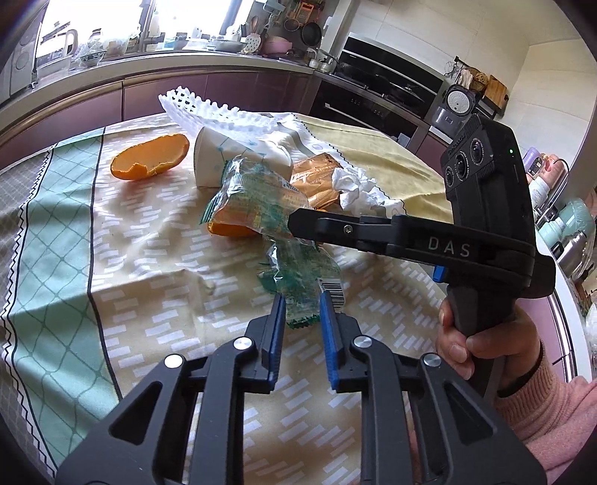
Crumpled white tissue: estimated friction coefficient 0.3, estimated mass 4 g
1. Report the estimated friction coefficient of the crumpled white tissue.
The crumpled white tissue has an estimated friction coefficient of 0.3.
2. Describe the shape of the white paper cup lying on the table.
Round and hollow, like a cylinder
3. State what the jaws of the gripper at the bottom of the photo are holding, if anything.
Nothing, they look empty
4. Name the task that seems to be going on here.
Clearing rubbish off a table
5. What's the depth of pixel (131, 215) in this frame (cm)? Just the number.
14.8
